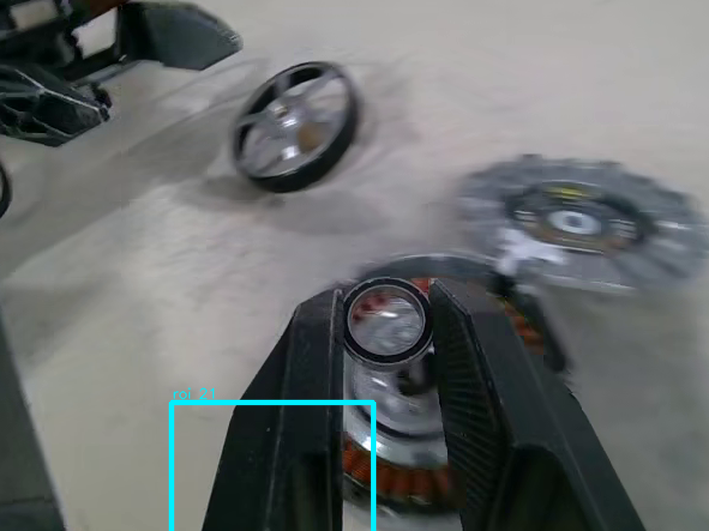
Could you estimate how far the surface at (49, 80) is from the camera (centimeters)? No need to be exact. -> 18
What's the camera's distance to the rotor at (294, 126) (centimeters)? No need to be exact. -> 28
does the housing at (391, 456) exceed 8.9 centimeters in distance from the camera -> yes
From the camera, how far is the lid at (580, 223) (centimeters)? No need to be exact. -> 19
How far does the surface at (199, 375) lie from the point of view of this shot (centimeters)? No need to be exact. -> 21
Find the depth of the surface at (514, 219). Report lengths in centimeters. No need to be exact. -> 19
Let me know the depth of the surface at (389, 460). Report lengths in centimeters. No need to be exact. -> 14
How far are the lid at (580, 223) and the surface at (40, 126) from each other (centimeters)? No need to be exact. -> 21
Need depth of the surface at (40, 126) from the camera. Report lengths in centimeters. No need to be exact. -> 18
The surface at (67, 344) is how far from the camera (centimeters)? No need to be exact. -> 25
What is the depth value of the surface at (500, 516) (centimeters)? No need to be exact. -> 6
